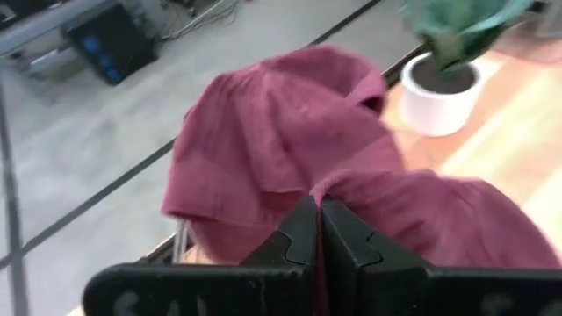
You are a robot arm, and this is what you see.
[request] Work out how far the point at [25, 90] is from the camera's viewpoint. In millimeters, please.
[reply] 2650 millimeters
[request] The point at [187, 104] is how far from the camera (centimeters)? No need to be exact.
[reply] 201 centimeters
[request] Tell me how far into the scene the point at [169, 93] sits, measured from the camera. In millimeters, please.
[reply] 2138 millimeters
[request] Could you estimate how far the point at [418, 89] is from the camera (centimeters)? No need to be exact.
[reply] 37 centimeters
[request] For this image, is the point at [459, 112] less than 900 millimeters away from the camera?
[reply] yes
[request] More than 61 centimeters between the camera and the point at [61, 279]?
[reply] yes
